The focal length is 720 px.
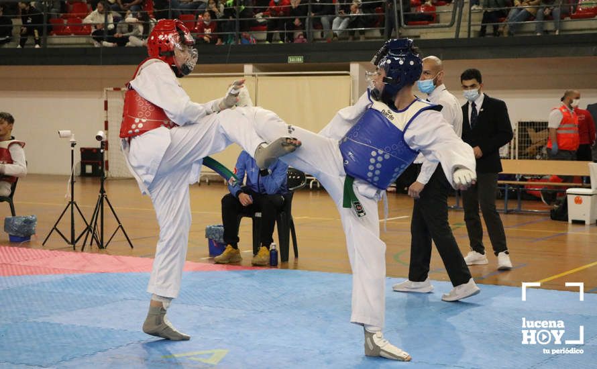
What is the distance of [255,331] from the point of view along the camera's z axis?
16.9 ft

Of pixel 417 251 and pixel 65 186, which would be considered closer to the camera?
pixel 417 251

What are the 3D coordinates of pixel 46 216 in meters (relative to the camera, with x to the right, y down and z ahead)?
(-4.16, 0.53, 11.98)

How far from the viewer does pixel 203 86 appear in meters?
19.2

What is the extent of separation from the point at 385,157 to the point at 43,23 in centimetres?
2044

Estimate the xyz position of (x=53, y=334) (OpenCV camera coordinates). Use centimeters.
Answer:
(-169, 104, 502)

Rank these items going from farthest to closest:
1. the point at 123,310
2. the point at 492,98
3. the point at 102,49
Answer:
1. the point at 102,49
2. the point at 492,98
3. the point at 123,310

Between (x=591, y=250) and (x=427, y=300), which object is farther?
(x=591, y=250)

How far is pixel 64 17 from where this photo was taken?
73.6ft

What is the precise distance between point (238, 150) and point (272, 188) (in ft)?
35.9

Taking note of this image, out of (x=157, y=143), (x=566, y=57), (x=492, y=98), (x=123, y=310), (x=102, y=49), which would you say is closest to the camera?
(x=157, y=143)

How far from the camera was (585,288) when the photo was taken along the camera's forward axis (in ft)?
22.3

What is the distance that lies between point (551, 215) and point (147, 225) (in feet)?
22.5

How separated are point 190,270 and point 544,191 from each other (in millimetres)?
9703

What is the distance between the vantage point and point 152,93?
15.6ft

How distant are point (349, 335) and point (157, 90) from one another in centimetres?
214

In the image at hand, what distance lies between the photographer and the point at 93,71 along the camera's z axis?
22297 millimetres

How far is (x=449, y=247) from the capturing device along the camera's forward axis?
20.4 feet

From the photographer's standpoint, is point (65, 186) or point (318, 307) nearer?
point (318, 307)

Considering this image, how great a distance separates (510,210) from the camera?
1383cm

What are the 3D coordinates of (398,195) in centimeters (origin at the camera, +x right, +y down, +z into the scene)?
(235, 26, 1700)

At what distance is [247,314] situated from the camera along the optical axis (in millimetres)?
5641

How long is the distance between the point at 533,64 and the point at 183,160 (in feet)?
46.8
